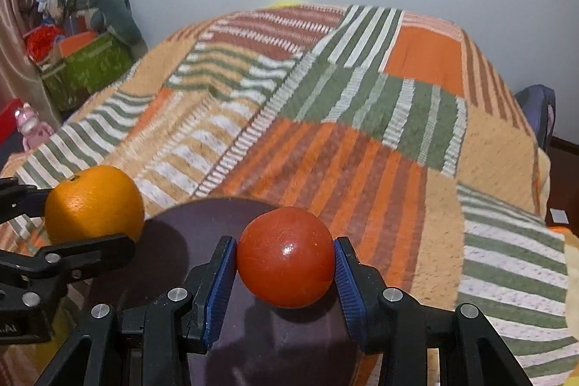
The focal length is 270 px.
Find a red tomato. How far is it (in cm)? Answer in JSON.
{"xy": [286, 256], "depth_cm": 10.0}
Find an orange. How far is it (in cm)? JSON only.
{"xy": [95, 211], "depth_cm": 10.9}
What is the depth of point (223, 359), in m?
0.13
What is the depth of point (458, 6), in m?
0.75
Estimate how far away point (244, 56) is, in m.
0.35
